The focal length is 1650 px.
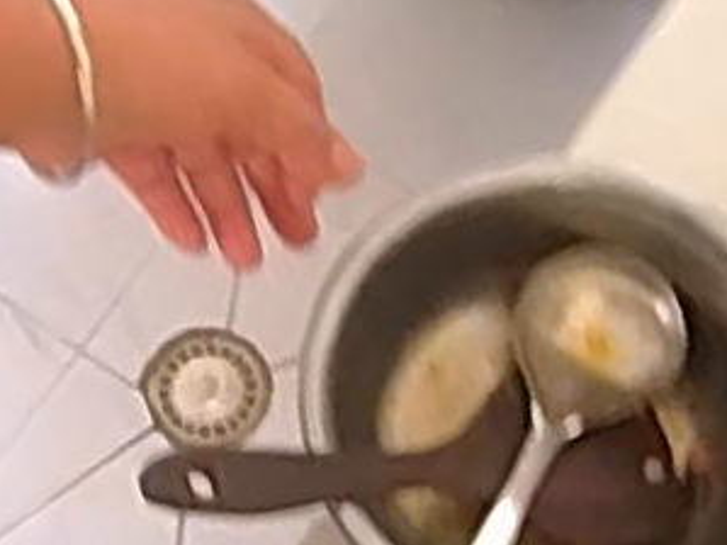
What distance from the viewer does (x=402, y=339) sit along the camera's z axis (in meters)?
0.597

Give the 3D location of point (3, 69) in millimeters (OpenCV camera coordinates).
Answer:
(-106, -59, 489)

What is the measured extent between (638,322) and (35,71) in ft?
0.748

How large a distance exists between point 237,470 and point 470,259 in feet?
0.443

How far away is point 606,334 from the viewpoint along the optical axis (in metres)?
0.586

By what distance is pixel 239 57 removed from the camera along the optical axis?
20.68 inches

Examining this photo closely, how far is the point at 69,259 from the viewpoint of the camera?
4.836 ft

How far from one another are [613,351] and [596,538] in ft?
0.218

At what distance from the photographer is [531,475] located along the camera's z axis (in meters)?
0.560

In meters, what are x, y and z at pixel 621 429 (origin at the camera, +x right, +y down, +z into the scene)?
(0.092, 0.056, 0.593)

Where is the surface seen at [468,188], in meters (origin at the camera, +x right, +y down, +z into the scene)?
(0.036, -0.029, 0.575)

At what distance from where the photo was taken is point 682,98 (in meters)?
0.693

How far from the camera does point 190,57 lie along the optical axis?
52.1 cm

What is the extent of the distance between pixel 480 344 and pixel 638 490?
0.083 metres

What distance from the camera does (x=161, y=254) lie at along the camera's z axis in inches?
58.06

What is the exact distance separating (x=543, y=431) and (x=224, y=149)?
0.505 ft

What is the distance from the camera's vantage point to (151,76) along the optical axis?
51.9 centimetres
